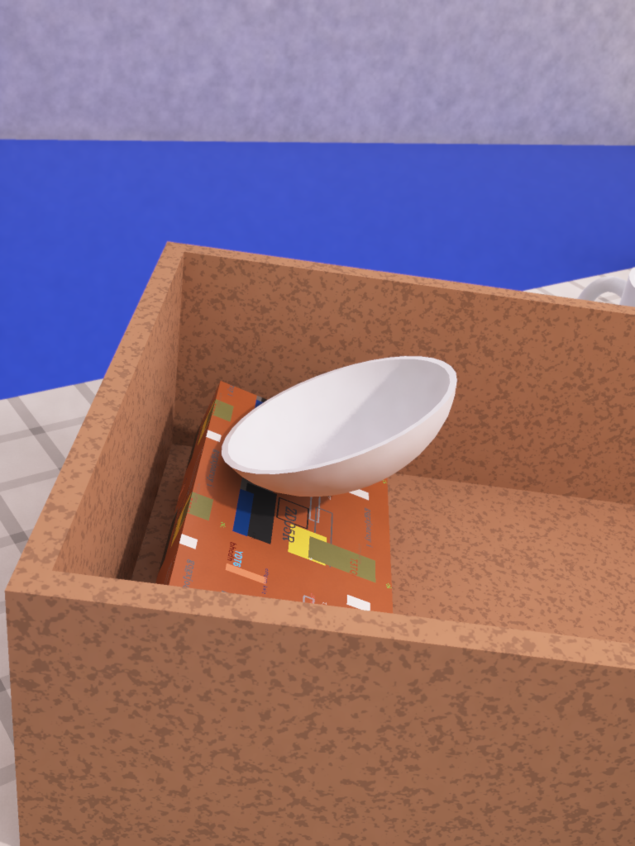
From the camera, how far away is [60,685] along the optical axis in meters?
0.28

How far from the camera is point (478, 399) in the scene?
0.51 metres

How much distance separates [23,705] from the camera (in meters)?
0.28

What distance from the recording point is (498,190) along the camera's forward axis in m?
3.52

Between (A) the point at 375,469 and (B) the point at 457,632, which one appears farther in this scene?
(A) the point at 375,469

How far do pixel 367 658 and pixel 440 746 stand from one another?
0.04 metres

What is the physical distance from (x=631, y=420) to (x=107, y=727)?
0.34 m

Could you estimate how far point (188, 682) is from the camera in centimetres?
27.6

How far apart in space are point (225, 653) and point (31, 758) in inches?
3.18

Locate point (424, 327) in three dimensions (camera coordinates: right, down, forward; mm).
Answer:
(56, -50, 488)

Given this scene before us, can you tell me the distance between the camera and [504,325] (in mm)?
486

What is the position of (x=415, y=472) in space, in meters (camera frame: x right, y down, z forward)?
(0.056, 0.029, 0.538)

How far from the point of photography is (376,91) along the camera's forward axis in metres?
3.71

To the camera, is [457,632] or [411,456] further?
[411,456]

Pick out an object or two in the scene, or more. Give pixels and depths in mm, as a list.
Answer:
- bowl (343, 427): 456 mm

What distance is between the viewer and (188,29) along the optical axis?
329.8cm

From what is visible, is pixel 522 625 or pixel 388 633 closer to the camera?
pixel 388 633

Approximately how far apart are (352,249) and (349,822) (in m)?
2.61
